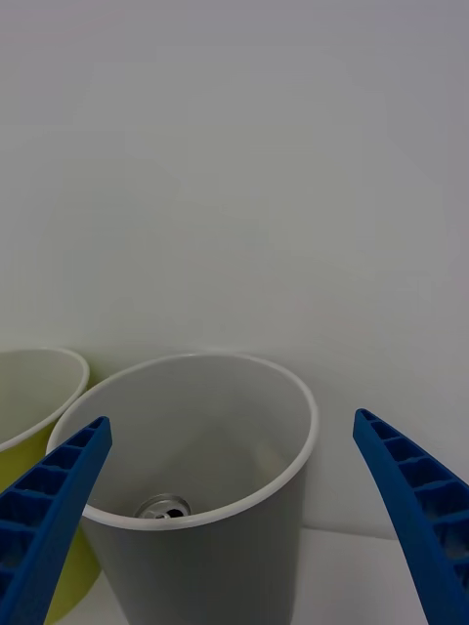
Operator: The can near <162, 510> and the spot at pixel <252, 182>: which is further from the camera?
Robot: the can near <162, 510>
Operator: At what distance from the camera does the spot at pixel <286, 164> appear? (in inches)
Robot: 12.4 inches
Operator: the camera and the spot at pixel <120, 51> less than 30 inches apart? Yes or no?
Robot: yes
Operator: what depth is the spot at pixel <46, 143> at
(in inches)
Robot: 14.1 inches
Operator: In terms of distance to the camera, which is greater: the spot at pixel <188, 71> or the spot at pixel <259, 399>?
Robot: the spot at pixel <259, 399>
